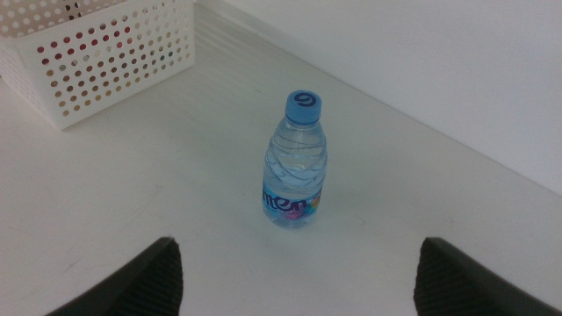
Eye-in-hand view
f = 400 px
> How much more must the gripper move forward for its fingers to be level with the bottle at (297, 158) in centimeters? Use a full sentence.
In the gripper's forward direction, the gap from the tips to the bottle at (297, 158) measures 23.8 cm.
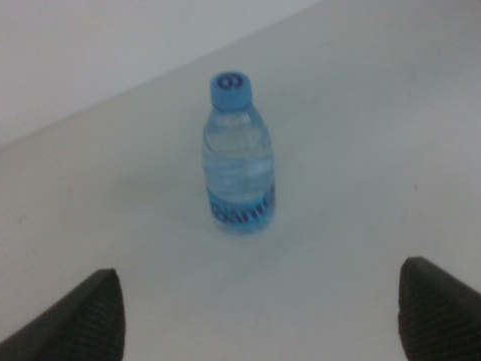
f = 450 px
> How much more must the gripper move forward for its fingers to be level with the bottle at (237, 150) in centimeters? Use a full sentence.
In the gripper's forward direction, the gap from the tips to the bottle at (237, 150) measures 22.1 cm.
